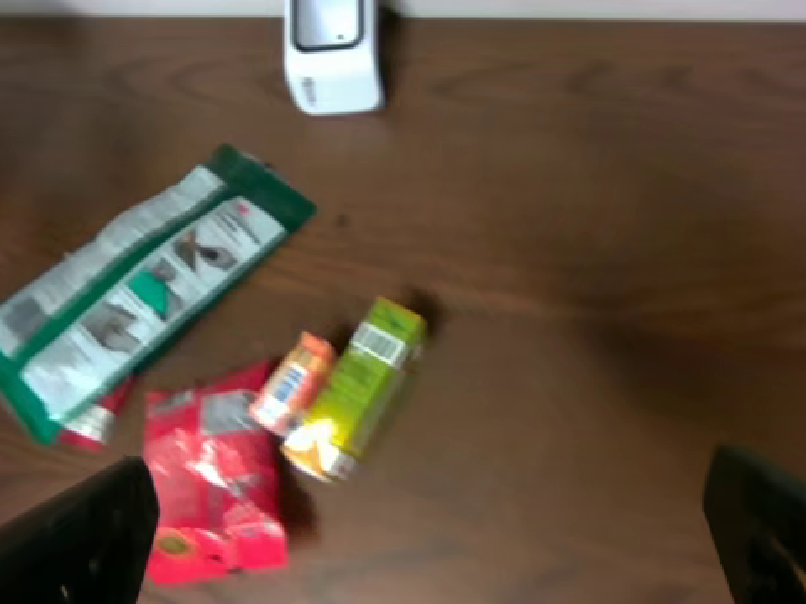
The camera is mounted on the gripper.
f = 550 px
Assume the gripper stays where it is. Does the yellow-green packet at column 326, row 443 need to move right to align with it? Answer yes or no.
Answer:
yes
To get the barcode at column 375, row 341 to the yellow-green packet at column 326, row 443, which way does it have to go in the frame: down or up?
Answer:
down
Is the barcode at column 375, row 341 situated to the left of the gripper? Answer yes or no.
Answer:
yes
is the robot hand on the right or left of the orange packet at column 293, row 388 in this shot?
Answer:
right
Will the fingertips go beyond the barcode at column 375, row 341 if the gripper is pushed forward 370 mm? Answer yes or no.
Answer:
yes
